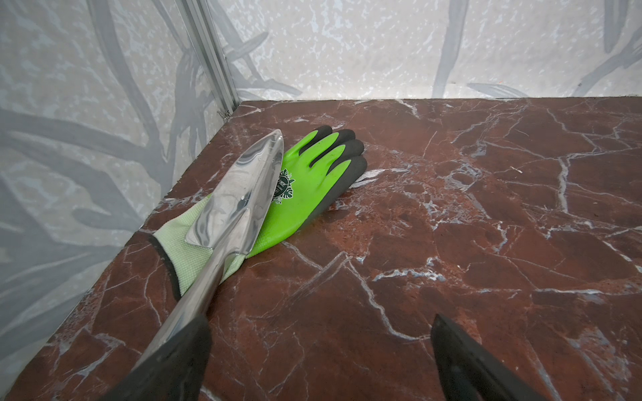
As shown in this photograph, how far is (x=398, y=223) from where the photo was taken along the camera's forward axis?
0.215 metres

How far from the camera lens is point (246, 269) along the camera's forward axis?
19.9 cm

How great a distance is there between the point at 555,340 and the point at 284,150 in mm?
298

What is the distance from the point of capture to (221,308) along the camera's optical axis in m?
0.179

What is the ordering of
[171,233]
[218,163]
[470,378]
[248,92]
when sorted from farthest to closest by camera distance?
[248,92] > [218,163] > [171,233] > [470,378]

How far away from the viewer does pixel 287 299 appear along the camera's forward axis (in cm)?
17.9

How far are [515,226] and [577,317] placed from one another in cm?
7.1

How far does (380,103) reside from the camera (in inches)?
14.47

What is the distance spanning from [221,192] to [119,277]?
11.5 centimetres

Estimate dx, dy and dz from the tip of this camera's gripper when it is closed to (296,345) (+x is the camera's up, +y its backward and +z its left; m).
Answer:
(-0.045, -0.064, 0.016)

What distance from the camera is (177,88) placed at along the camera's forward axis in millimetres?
352

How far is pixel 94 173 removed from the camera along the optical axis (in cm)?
25.6

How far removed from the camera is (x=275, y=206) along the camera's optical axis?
0.225 m

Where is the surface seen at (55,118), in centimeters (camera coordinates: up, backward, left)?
(7.5, -22.1, 26.1)

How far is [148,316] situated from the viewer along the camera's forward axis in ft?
0.595

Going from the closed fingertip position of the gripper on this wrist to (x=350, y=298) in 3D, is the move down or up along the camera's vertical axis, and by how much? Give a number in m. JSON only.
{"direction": "down", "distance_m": 0.021}

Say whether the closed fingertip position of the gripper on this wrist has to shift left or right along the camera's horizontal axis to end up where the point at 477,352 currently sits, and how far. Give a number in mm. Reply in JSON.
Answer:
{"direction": "right", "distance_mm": 49}

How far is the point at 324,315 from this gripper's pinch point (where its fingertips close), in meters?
0.081

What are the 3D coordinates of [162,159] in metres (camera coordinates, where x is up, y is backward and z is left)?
(0.056, -0.339, 0.237)

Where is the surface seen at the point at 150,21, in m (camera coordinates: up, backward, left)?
(0.224, -0.302, 0.228)

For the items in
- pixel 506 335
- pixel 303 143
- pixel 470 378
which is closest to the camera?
pixel 470 378

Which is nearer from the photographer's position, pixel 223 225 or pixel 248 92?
pixel 223 225

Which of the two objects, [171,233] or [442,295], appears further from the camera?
[171,233]

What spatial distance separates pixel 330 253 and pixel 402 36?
33.4cm

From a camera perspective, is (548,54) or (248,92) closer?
(548,54)

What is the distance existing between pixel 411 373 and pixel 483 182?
190 mm

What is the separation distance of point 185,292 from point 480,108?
417mm
